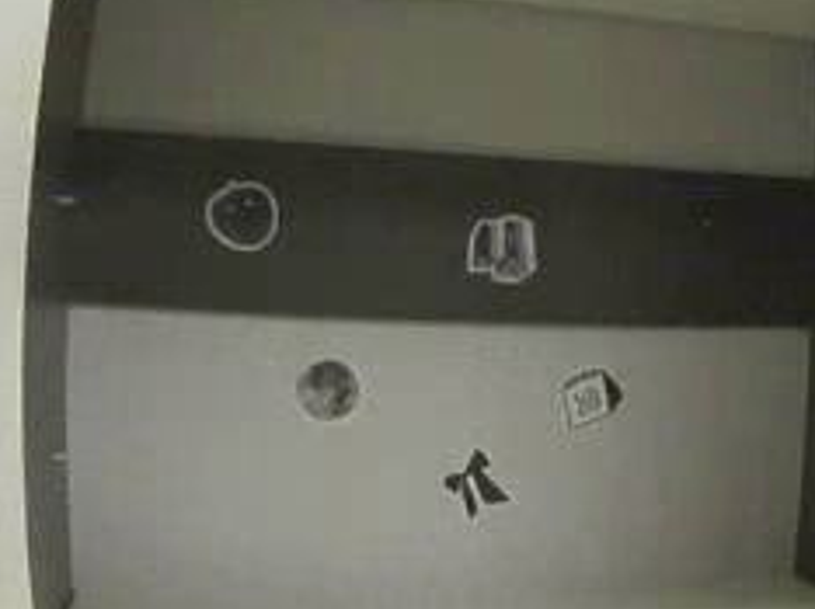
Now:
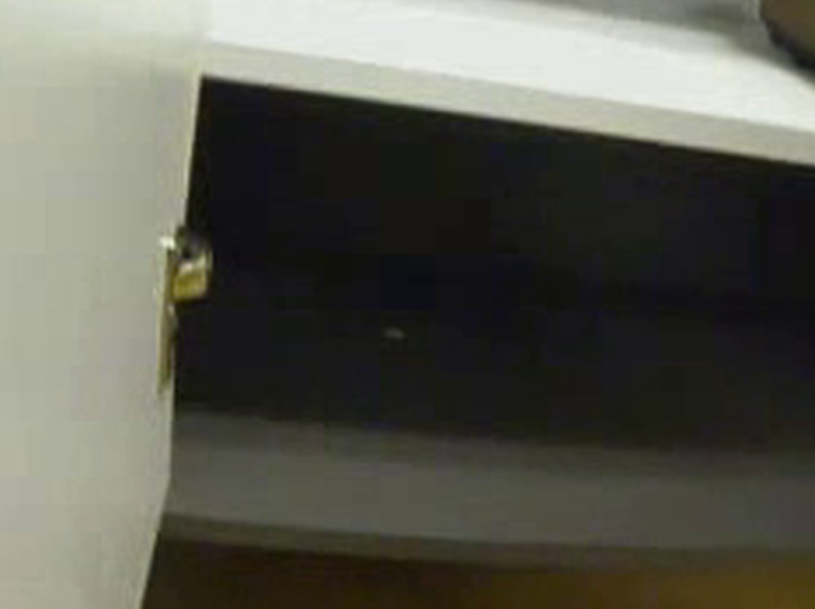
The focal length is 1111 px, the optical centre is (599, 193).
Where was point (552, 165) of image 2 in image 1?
out of view
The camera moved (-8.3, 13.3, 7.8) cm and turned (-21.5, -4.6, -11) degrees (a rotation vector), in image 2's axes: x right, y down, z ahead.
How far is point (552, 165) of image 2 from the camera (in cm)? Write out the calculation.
Match in image 1: out of view, so can't triangulate
Estimated depth: about 68.6 cm
